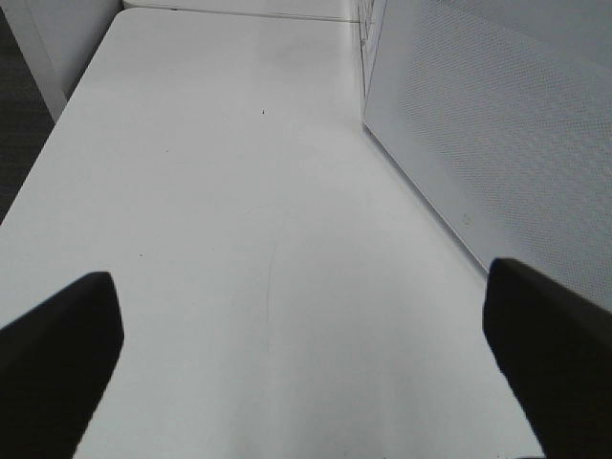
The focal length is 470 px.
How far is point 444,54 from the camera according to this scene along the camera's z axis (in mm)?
386

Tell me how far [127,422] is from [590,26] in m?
0.38

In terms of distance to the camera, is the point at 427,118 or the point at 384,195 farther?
the point at 384,195

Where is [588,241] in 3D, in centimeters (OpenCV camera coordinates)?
(18.7, 2.2, 31.4)

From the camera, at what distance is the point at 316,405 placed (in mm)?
343

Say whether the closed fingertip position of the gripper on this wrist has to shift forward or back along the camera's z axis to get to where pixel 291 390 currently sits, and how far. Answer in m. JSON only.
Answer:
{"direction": "forward", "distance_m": 0.228}

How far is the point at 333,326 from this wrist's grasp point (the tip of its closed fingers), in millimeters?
272

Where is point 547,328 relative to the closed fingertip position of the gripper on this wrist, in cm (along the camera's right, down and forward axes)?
(5.0, -0.7, -2.3)

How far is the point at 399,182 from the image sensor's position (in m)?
0.50

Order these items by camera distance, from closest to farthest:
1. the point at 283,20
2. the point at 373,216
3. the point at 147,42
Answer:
the point at 373,216
the point at 147,42
the point at 283,20

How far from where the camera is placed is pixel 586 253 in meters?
0.32

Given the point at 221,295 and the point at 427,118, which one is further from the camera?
the point at 427,118

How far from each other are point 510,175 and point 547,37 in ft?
0.34

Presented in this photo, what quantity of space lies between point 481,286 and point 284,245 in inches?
7.02

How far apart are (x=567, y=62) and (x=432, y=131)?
0.15 m

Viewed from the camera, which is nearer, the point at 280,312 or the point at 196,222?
the point at 280,312

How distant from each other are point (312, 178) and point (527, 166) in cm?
21.3

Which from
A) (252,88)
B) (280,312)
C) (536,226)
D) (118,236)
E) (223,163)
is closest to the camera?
(536,226)

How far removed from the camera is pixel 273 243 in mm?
434

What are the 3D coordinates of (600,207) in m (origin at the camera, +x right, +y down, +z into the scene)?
(0.186, -0.001, 0.299)

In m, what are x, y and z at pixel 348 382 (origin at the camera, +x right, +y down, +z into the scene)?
(0.033, 0.130, 0.355)

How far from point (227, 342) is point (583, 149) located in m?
0.28

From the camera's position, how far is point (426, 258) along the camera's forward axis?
17.05 inches

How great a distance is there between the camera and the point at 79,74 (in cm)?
60.3

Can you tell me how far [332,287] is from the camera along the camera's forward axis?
0.41 metres

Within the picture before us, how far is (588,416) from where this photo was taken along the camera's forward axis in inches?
3.35

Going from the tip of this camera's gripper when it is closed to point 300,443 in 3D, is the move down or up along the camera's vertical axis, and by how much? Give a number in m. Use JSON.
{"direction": "down", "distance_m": 0.129}
